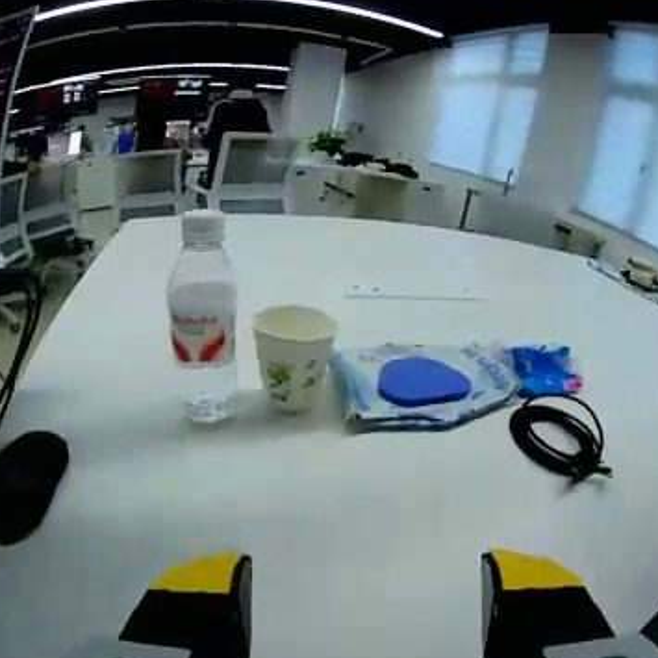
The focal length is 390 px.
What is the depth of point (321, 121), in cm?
533.1
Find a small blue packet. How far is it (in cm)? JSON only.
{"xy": [545, 371], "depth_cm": 49.5}
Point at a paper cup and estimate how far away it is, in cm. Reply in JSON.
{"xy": [293, 356], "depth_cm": 31.3}
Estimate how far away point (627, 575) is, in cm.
24.8
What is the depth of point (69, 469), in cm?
24.3
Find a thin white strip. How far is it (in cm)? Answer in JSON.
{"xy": [406, 290], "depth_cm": 67.1}
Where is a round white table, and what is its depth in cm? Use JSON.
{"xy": [375, 538], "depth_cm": 26.0}
